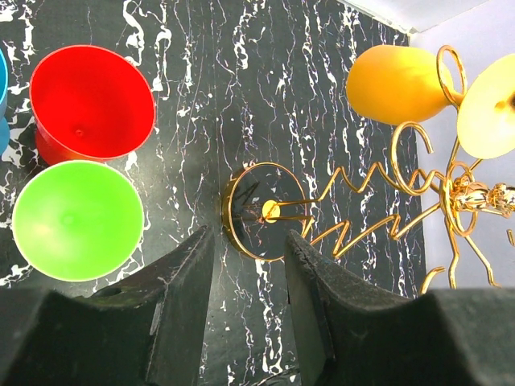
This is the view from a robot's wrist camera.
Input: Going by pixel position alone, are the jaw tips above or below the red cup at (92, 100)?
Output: Below
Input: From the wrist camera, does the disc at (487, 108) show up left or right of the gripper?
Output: right
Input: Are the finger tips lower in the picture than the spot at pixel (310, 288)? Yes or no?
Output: No
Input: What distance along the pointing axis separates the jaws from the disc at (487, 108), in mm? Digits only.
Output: 112
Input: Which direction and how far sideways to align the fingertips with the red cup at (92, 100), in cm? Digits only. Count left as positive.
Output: 14.9
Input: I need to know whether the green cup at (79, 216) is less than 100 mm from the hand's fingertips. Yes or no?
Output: No
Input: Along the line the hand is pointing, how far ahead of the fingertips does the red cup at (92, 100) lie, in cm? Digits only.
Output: 17.3
